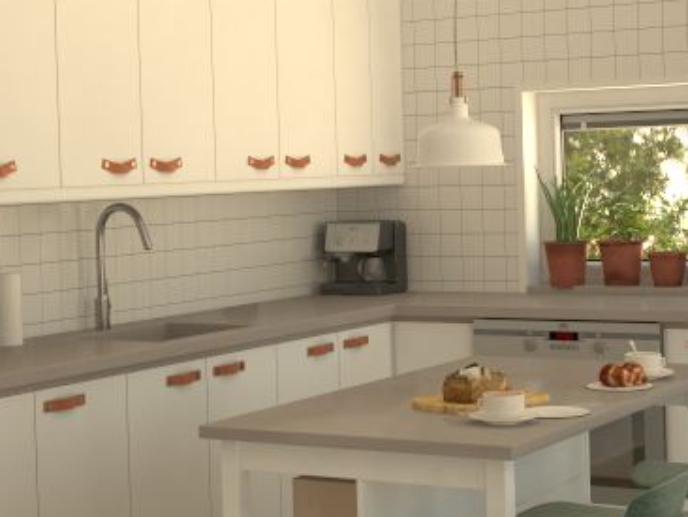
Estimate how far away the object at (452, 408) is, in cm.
403.7
